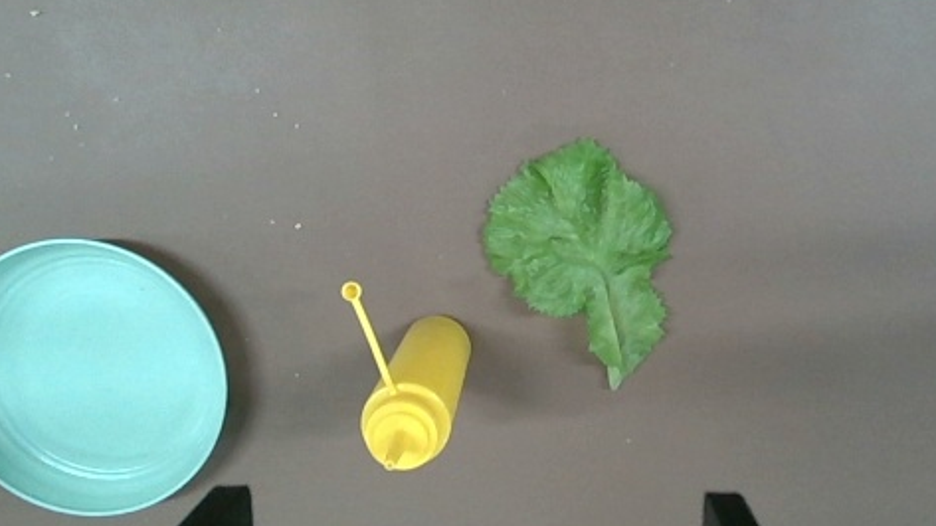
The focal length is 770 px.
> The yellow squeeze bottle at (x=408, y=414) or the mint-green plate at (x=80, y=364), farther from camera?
the mint-green plate
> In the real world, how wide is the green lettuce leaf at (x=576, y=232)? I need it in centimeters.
roughly 14.1 cm
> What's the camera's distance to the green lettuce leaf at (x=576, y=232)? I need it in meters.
roughly 0.522 m
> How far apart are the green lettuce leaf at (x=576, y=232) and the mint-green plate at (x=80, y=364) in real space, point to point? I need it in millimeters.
roughly 366 mm
